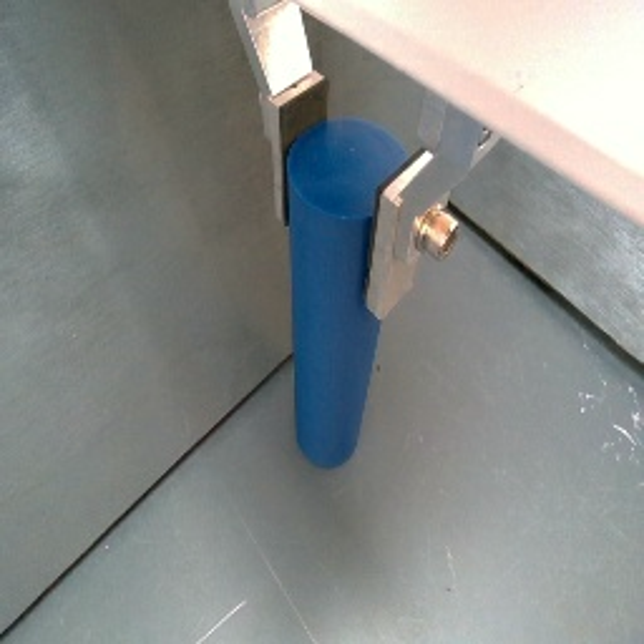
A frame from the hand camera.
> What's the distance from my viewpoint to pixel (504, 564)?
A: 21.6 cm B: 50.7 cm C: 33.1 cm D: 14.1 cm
A
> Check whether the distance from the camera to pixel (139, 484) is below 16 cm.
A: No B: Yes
A
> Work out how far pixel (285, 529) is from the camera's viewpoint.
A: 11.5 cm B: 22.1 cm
B
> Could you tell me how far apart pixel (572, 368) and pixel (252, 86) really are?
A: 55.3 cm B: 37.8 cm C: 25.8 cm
C
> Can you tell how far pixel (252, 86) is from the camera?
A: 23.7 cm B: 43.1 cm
A
